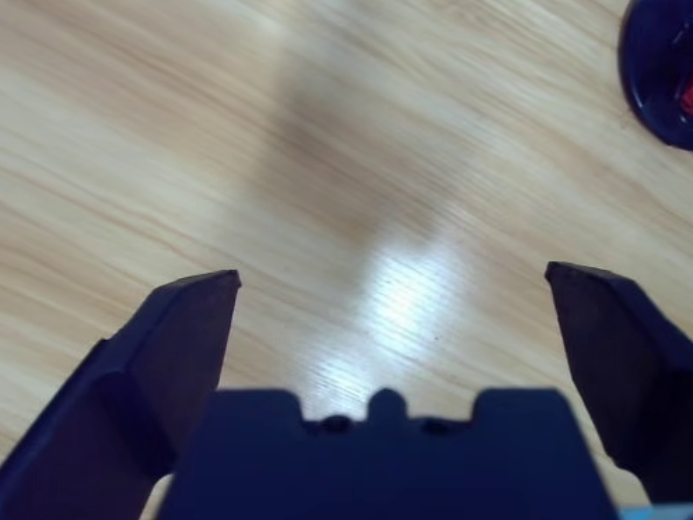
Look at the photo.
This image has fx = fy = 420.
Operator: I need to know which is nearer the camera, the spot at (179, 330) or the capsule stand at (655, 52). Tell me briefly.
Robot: the spot at (179, 330)
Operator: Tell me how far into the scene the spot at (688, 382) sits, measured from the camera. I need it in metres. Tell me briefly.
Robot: The camera is 0.063 metres from the spot at (688, 382).
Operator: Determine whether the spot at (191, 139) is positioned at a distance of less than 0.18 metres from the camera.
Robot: No.
